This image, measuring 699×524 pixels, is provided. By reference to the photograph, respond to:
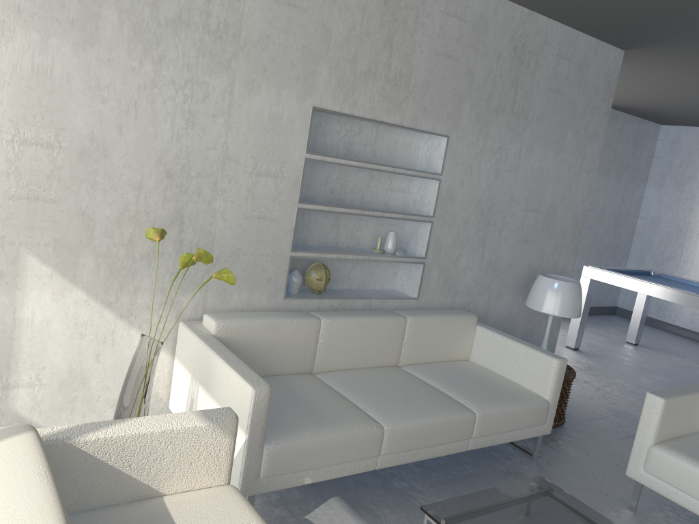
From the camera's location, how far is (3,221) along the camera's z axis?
92.2 inches

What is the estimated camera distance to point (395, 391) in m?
2.96

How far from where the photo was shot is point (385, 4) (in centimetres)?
307

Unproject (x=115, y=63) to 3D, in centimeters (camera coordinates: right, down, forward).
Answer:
(-94, -80, 243)

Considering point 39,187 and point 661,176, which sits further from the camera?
point 661,176

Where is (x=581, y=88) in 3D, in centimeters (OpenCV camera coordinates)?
(157, -117, 408)

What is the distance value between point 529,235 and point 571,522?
84.3 inches

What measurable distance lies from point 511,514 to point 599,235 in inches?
227

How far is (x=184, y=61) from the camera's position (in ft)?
8.48

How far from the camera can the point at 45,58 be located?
2.29 meters

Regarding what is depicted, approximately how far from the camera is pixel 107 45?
7.88 ft

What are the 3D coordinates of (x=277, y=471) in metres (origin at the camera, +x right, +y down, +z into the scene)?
(-0.27, 0.80, 2.30)

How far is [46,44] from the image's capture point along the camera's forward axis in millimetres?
2286

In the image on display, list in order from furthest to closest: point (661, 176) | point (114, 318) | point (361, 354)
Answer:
point (661, 176), point (361, 354), point (114, 318)

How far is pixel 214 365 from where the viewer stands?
2.46 m

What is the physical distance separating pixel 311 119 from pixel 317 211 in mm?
580

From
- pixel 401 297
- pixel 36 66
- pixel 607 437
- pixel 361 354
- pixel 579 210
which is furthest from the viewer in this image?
pixel 579 210

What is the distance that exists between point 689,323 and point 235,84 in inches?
262

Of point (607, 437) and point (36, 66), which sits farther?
point (607, 437)

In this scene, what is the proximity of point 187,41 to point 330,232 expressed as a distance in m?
1.31

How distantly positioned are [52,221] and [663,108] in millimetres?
6130

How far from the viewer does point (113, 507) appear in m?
1.74

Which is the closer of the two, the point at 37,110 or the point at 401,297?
the point at 37,110
